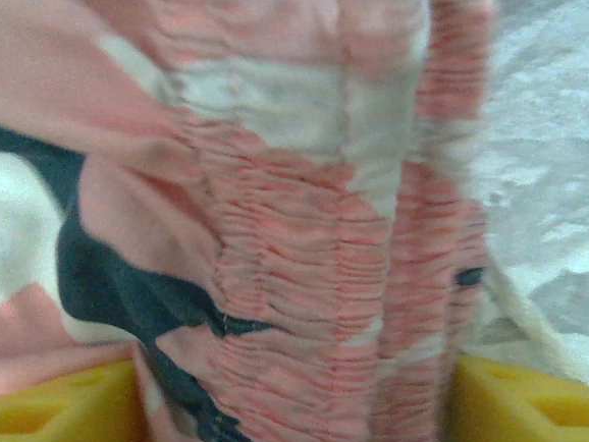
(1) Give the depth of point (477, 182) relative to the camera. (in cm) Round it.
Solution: 9 cm, roughly.
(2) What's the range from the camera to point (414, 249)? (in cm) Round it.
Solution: 7 cm, roughly.
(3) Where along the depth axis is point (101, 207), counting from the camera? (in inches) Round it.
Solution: Approximately 3 in.
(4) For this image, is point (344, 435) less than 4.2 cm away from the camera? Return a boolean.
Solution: false
